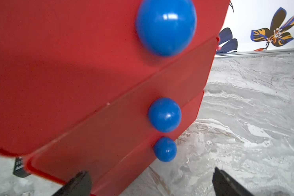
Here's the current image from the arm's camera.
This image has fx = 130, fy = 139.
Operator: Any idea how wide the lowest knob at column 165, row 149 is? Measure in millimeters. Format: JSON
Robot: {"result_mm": 29}
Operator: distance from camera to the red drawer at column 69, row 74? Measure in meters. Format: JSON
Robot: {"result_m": 0.062}
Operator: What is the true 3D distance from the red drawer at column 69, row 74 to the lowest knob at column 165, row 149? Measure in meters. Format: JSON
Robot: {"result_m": 0.135}
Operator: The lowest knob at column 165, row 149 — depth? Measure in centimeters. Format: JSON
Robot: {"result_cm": 16.6}
